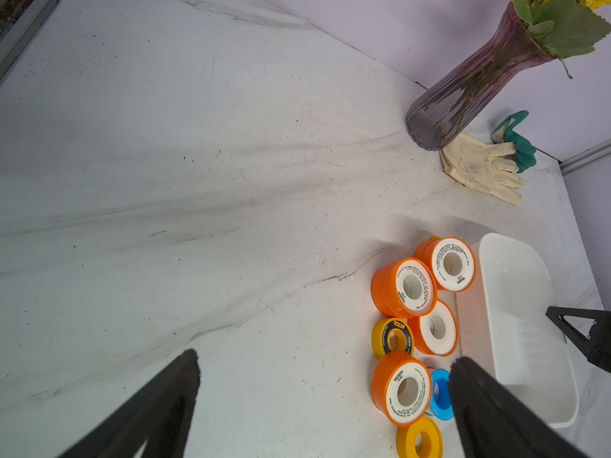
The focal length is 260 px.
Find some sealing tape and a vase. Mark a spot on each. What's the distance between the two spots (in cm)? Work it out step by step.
Sealing tape: at (401, 377), depth ≈ 29.8 cm
Vase: at (447, 107), depth ≈ 43.8 cm
Offset across the image ≈ 37.2 cm
Depth offset = 43.8 - 29.8 = 14.0 cm
Straight-line distance = sqrt(offset across the image^2 + depth offset^2) = sqrt(37.2^2 + 14.0^2) = 39.7 cm
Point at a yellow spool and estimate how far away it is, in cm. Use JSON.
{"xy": [424, 426], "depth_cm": 31.5}
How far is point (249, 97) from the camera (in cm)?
37.5
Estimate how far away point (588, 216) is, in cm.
73.4
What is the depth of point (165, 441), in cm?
7.8
